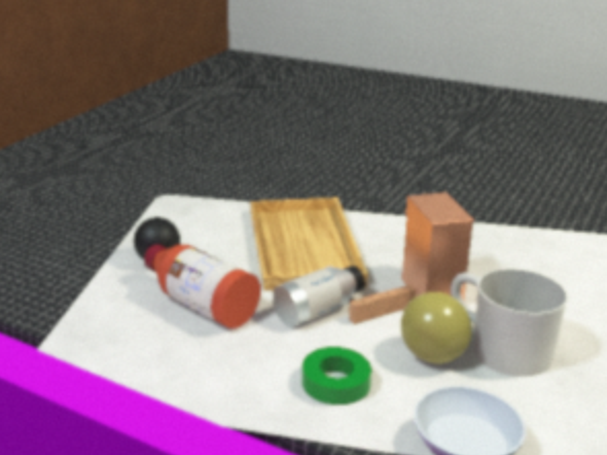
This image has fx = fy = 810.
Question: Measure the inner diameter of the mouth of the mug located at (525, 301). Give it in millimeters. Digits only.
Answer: 77

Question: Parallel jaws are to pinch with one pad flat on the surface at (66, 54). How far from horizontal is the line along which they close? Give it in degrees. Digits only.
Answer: 0

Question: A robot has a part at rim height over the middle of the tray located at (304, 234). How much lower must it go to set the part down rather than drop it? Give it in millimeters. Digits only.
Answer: 14

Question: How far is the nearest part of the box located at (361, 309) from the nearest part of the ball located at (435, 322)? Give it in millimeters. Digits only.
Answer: 45

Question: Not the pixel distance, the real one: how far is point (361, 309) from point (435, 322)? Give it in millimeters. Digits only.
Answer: 104

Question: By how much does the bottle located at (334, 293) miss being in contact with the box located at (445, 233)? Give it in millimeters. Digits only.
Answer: 55

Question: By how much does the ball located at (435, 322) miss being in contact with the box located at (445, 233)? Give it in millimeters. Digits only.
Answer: 44

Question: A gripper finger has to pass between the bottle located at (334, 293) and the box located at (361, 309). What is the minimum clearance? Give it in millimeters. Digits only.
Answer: 10

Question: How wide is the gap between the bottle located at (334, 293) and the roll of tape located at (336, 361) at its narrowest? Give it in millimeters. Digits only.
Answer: 52

